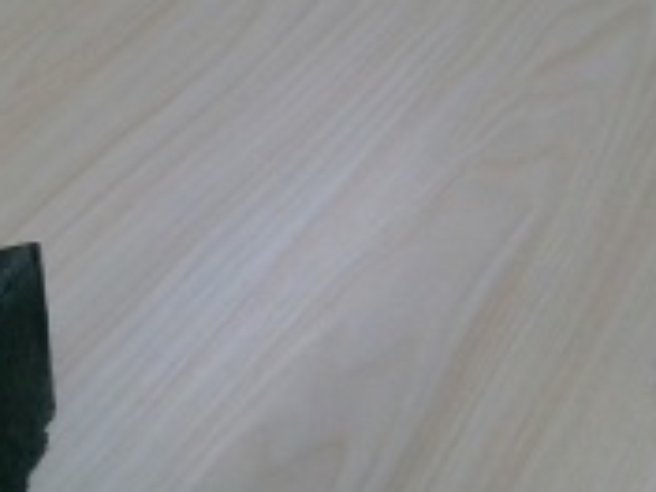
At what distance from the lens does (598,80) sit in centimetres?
33.4

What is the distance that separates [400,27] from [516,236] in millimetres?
111

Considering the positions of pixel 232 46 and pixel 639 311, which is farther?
pixel 232 46

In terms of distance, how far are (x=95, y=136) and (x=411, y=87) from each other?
0.126m

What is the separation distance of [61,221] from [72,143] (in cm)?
3.6

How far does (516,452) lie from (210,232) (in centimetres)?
12.4

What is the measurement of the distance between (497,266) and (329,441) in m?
0.086

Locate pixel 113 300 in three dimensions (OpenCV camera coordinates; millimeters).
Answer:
(-72, 18, 267)

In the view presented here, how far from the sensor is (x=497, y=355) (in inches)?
10.38

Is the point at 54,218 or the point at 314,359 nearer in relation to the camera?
the point at 314,359

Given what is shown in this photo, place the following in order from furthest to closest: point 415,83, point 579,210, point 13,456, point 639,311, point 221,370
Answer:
point 415,83 → point 579,210 → point 639,311 → point 221,370 → point 13,456

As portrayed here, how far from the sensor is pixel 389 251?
0.283m

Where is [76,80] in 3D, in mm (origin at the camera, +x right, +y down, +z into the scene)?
(-101, -66, 319)

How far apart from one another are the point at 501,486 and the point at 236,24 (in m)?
0.212

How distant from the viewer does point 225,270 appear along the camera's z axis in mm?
275

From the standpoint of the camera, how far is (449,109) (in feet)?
1.050

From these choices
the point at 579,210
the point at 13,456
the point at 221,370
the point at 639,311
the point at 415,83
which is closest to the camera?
the point at 13,456

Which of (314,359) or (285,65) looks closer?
(314,359)

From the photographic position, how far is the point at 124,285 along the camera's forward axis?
0.270 metres

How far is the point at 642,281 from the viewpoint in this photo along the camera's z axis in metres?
0.282

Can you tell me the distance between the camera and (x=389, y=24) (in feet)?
1.130

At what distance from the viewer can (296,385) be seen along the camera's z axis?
0.834 feet

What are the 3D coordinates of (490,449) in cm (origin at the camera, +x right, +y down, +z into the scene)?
(4.9, 6.1, 24.7)
